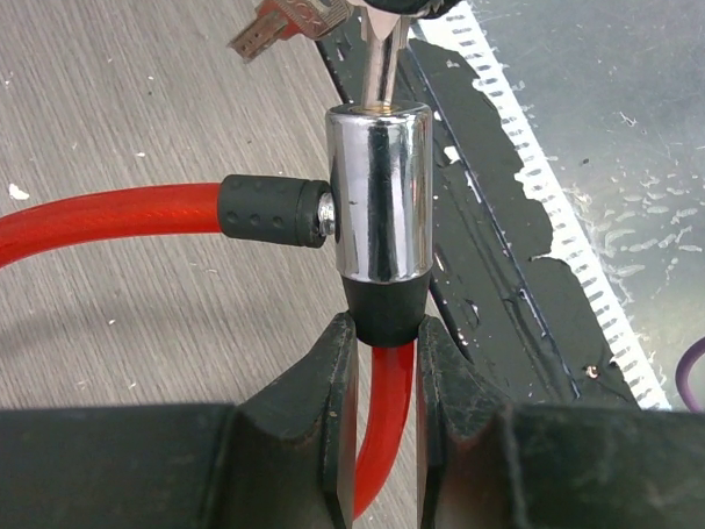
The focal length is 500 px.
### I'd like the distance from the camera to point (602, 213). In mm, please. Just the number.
361

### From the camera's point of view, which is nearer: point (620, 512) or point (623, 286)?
point (620, 512)

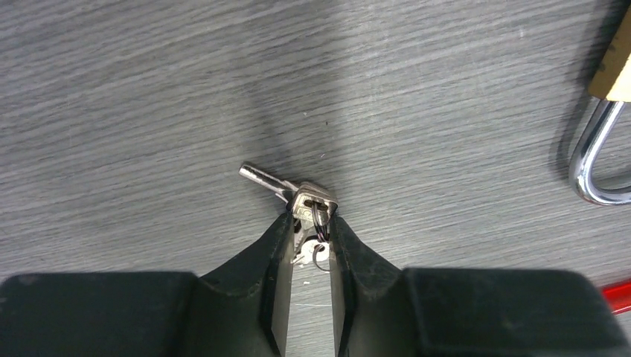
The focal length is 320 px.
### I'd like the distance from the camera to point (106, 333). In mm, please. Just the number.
30

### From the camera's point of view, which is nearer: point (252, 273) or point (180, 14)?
point (252, 273)

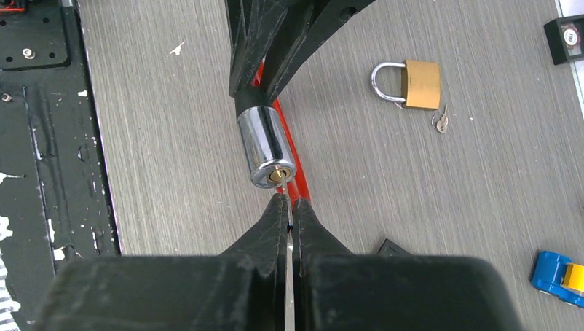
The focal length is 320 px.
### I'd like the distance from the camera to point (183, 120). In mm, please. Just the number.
378

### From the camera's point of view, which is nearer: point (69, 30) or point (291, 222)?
point (291, 222)

